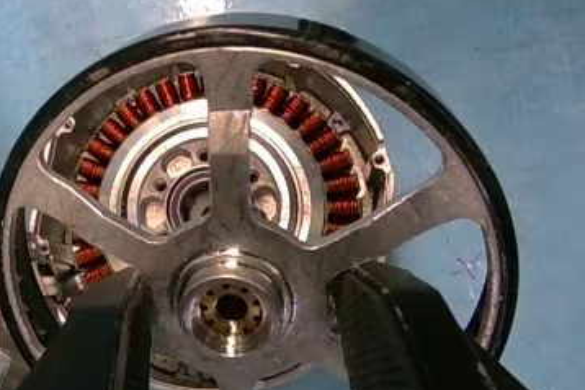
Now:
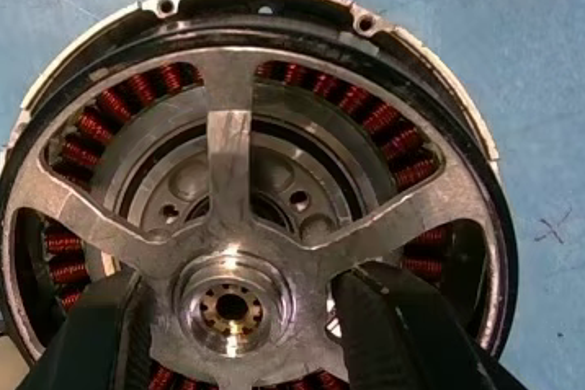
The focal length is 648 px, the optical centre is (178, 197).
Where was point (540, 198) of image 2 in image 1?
[457, 243]
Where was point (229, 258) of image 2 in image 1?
moved
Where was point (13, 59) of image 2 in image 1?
hidden
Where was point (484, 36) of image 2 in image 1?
hidden
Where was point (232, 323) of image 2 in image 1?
moved
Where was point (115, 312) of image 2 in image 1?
on the gripper
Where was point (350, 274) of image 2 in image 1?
on the gripper
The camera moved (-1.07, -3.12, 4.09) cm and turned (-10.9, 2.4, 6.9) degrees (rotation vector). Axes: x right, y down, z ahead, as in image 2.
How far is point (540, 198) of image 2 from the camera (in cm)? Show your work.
Match in image 1: (457, 243)
Lens distortion: small
Corrected for the turn = (457, 243) rotated by (10.9, -2.4, -6.9) degrees = (424, 88)
Disparity in x = 424 - 540 = -116 px
Pixels from centre = 424 - 178 = 246 px
Depth = (focal length * move right - pixels from centre * move ahead) / disparity = (648 * (-1.07) - 246 * 4.09) / (-116) = (-693.36 - 1006.14) / (-116) = -1699.5 / (-116) = 14.7 cm
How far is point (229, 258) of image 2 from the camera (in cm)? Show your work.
Match in image 1: it moved, so can't triangulate
Depth by eye: about 9.6 cm
